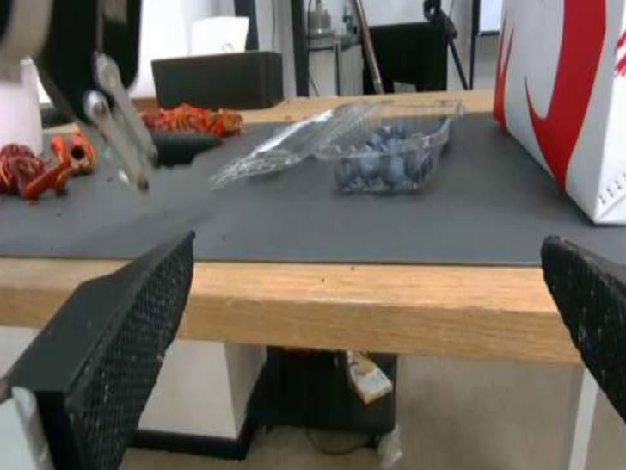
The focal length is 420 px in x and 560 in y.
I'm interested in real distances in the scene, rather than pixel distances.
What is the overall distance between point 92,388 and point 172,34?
87.6cm

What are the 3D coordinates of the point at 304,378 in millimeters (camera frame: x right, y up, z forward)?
(-23, -337, 1313)

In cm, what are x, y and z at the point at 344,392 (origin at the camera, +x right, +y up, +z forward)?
(9.6, -35.5, 124.9)

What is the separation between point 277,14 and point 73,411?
1.316 metres

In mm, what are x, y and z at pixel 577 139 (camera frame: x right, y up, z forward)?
(167, 45, 254)

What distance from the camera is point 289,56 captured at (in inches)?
57.20

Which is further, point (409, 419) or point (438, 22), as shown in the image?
point (438, 22)

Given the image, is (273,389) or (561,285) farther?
(273,389)

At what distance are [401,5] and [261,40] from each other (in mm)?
1842

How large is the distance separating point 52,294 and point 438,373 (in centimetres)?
130.6

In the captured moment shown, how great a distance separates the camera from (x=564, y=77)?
271 mm

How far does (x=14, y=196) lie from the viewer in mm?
403

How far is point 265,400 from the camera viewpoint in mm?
1256

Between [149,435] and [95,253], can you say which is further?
[149,435]

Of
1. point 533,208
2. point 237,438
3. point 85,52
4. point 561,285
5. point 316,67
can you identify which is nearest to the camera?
point 561,285

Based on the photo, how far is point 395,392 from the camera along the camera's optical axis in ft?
4.070

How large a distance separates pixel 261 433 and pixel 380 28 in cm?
206.6

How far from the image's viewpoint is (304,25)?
1.466 m

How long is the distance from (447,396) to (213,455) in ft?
2.338

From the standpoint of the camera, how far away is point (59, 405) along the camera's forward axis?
0.068 m

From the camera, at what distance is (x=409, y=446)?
1154mm

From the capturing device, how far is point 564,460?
885 millimetres

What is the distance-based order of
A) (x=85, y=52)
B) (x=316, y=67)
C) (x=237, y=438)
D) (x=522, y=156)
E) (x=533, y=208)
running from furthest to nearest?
(x=316, y=67), (x=237, y=438), (x=522, y=156), (x=533, y=208), (x=85, y=52)
